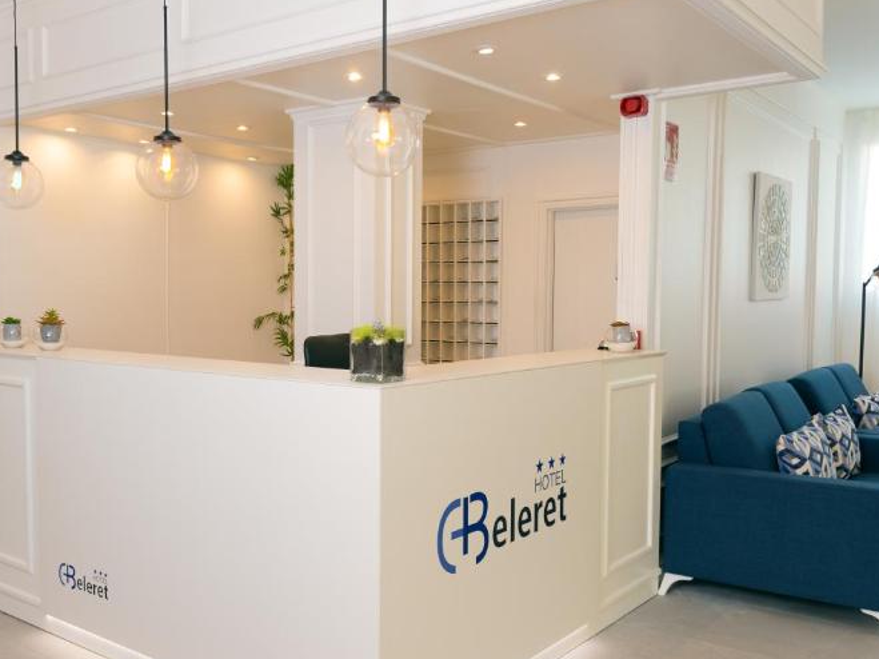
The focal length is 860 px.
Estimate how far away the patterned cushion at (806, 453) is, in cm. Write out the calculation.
Opposite edges: (775, 449), (832, 450)
Actual span ≈ 26.8 cm
Span in pixels = √((832 - 775)² + (450 - 449)²) = 57 px
Distance from the camera = focal length · actual span / span in pixels = 860 · 26.8 / 57 = 404.4 cm
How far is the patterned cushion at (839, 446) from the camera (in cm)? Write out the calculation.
Opposite edges: (828, 411), (856, 473)
Actual span ≈ 36.9 cm
Span in pixels = √((856 - 828)² + (473 - 411)²) = 68 px
Distance from the camera = focal length · actual span / span in pixels = 860 · 36.9 / 68 = 466.7 cm
